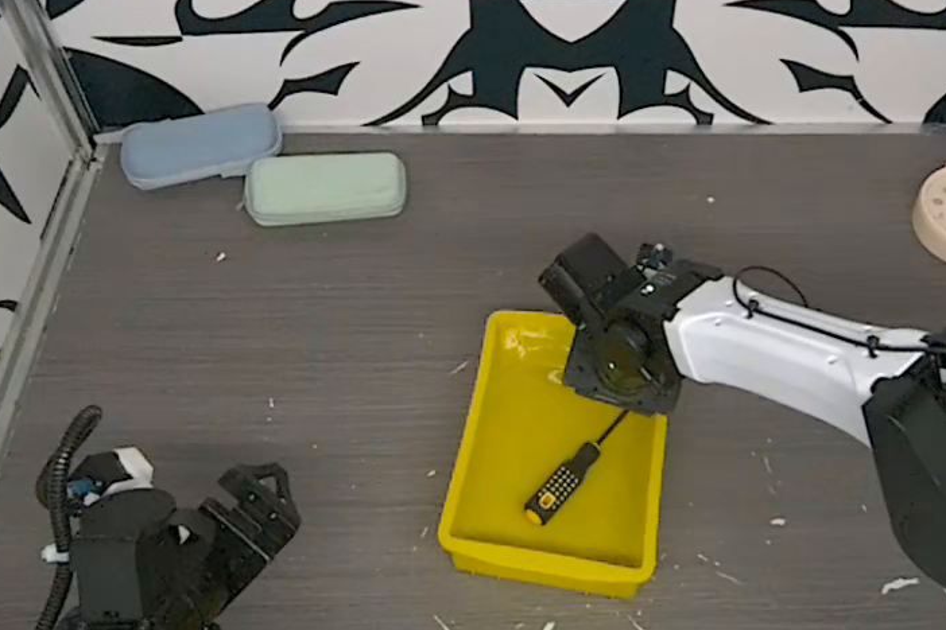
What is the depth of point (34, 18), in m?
1.12
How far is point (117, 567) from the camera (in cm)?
60.3
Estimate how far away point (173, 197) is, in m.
1.19
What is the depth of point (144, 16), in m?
1.15
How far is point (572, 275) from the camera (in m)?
0.80
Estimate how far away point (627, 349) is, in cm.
72.7
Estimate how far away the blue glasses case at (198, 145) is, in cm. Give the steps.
Physical size ≈ 18.4 cm
Edges: (118, 162), (279, 128)
Apparent size = √((279 − 118)² + (162 − 128)²) = 165 px
Focal length ≈ 1020 px
Distance = focal length × physical size ÷ apparent size = 1020 × 18.4 ÷ 165 = 113.7 cm
